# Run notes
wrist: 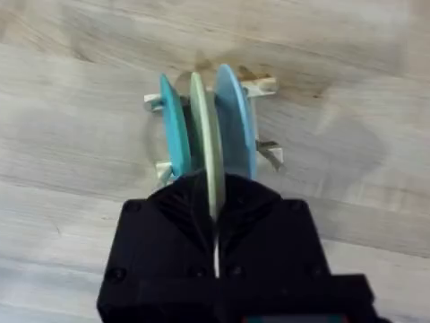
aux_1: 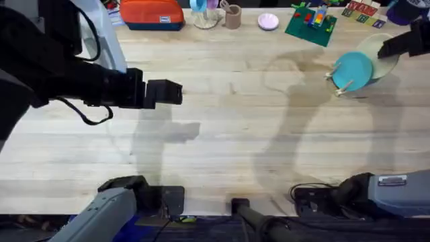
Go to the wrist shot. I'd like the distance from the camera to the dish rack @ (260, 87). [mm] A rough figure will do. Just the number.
305
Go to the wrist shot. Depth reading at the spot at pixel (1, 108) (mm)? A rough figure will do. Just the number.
321
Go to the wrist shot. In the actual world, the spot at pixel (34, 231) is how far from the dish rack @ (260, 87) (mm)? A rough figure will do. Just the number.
280
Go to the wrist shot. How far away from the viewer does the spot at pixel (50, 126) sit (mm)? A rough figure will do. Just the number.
326
